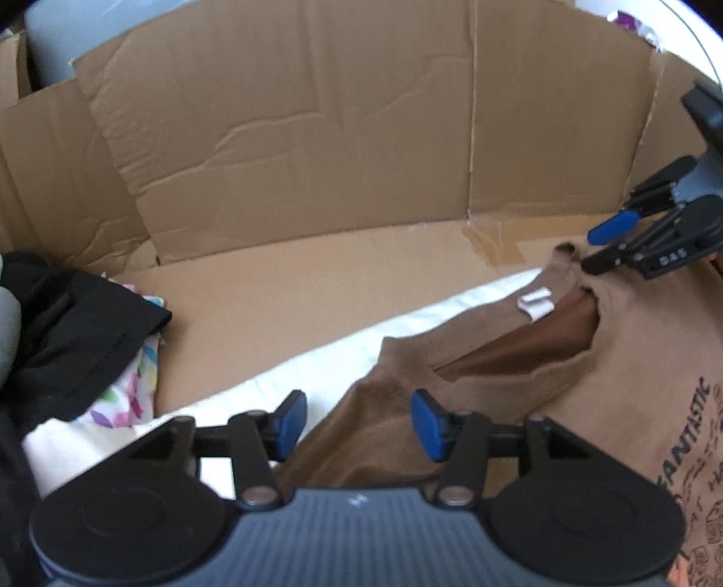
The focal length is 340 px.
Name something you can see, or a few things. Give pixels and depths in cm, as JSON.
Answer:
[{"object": "white sheet", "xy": [316, 370], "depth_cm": 18.5}, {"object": "brown T-shirt", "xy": [497, 389], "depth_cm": 14.4}]

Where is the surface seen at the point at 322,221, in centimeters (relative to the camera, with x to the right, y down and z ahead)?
(-3.2, -7.7, 26.6)

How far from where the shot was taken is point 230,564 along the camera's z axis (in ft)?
0.127

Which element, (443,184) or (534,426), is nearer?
(534,426)

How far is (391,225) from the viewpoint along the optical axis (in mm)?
277

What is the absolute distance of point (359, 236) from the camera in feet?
0.880

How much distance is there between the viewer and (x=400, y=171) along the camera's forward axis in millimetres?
244

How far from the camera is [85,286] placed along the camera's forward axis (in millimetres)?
195

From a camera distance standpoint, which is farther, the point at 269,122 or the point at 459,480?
the point at 269,122

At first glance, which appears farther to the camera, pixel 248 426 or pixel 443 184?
pixel 443 184

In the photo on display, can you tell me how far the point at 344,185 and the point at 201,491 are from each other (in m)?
0.235

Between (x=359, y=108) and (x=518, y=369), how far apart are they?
0.643 ft

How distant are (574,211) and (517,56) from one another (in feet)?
0.572

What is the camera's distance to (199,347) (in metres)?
0.213

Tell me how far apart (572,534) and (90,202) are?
0.357m

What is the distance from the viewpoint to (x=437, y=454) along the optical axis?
9.8cm

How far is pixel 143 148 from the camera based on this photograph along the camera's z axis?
0.188m

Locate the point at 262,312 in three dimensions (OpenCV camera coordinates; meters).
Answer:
(-0.070, -0.002, 0.230)
